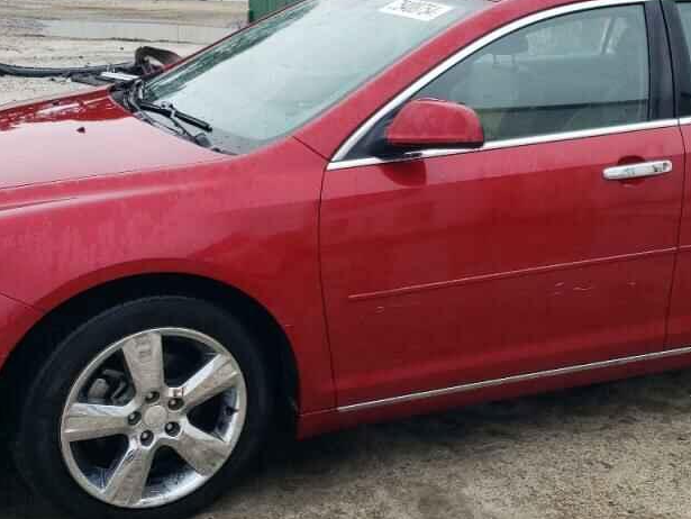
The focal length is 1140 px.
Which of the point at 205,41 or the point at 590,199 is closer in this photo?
the point at 590,199

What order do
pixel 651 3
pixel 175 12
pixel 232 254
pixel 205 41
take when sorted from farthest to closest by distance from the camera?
pixel 175 12
pixel 205 41
pixel 651 3
pixel 232 254

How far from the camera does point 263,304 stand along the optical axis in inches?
128

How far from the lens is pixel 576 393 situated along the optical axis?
14.3ft

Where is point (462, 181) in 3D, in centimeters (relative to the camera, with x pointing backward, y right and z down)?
(-338, 35, -23)

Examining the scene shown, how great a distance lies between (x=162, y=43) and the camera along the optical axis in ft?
59.1

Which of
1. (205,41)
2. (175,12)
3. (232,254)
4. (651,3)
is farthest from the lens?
(175,12)

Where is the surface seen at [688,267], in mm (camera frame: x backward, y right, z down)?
(-3754, 1144, 28)

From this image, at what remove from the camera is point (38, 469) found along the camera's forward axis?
10.2ft

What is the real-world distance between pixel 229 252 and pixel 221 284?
110mm

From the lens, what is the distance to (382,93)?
11.2 ft

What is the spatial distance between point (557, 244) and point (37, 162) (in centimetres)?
158

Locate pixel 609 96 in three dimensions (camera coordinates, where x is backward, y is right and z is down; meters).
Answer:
(-3.68, 0.87, -0.54)

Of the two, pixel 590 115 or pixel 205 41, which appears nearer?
pixel 590 115

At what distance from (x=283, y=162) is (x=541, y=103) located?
883 mm

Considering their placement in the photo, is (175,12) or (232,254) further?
(175,12)

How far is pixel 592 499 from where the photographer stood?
3.51 metres

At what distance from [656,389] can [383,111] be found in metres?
1.76

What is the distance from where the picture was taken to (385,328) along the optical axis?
3400mm

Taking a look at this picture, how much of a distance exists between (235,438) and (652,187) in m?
1.53

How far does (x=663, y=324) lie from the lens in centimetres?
380

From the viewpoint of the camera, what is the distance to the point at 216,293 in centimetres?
323

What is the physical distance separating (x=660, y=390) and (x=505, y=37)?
1.62 metres
